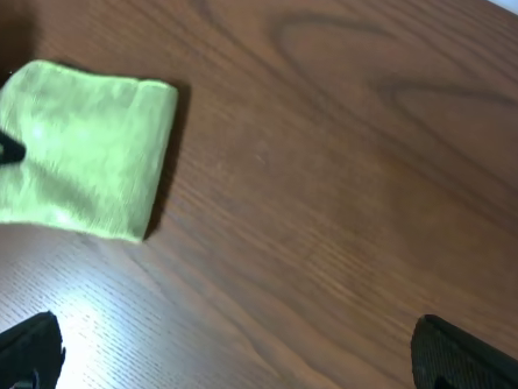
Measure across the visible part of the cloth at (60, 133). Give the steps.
True size ≈ 13.8 cm
Opposite edges: (45, 225), (72, 69)
Apparent size = √((72 - 45)² + (225 - 69)²) = 158 px
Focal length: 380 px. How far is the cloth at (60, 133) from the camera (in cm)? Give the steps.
Depth = focal length × true size / apparent size = 380 × 13.8 / 158 = 33.2 cm
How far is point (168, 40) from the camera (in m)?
0.329
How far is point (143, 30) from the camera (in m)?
0.332
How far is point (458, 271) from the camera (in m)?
0.292
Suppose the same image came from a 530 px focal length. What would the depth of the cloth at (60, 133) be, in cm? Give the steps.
Depth = focal length × true size / apparent size = 530 × 13.8 / 158 = 46.3 cm
